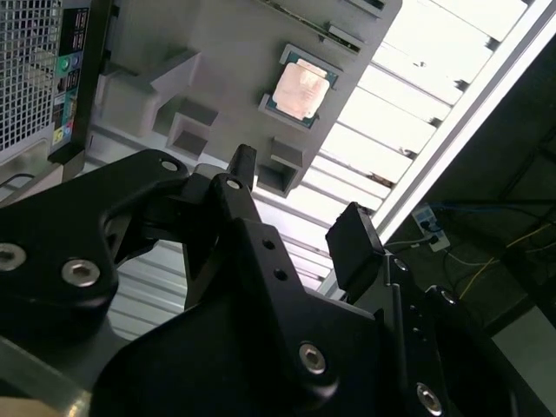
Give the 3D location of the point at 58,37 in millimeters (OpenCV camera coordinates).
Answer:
(-168, -130, 262)

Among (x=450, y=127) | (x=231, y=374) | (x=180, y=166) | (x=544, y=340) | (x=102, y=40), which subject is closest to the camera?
(x=231, y=374)

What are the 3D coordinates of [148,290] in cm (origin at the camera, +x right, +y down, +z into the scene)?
(-18.1, 11.9, 48.6)

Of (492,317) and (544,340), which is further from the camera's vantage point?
(492,317)

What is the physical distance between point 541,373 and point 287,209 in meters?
1.692

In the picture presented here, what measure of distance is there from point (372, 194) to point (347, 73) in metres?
0.139

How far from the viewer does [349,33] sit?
297 millimetres

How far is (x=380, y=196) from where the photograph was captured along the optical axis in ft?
1.285

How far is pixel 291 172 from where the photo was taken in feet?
1.117

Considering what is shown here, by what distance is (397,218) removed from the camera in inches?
15.83

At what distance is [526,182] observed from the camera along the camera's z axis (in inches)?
48.61

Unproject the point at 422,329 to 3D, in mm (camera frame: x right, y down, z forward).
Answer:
(37, 31, 86)

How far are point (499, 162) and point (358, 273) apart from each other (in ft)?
4.360

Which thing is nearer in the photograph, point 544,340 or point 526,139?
point 526,139

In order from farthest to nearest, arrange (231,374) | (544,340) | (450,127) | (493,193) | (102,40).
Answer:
(544,340), (493,193), (450,127), (102,40), (231,374)

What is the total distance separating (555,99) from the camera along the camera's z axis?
1.090 m

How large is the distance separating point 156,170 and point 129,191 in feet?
0.048

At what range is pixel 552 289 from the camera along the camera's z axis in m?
1.213

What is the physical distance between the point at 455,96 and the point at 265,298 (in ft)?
1.108

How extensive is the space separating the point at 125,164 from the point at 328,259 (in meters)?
0.374

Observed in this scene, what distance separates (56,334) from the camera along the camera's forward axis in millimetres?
56

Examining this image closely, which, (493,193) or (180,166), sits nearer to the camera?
(180,166)

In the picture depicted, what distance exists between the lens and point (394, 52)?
311mm
